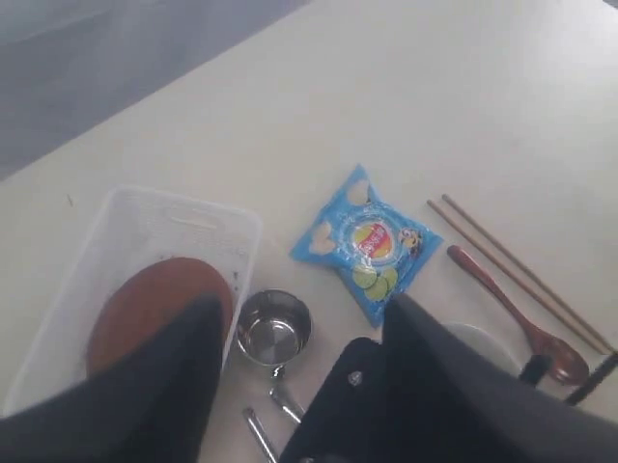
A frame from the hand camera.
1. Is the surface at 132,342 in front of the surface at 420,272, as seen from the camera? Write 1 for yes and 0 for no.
1
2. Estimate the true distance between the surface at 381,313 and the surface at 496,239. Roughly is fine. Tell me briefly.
Close to 7in.
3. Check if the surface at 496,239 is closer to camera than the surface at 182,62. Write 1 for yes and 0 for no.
1
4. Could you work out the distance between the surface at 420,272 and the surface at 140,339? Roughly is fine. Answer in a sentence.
It comes to 12in.
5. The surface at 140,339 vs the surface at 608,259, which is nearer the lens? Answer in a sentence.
That would be the surface at 140,339.
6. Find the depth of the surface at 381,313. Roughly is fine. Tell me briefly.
About 19in from the camera.
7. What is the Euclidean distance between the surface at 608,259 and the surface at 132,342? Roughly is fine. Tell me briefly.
Straight line: 20in.
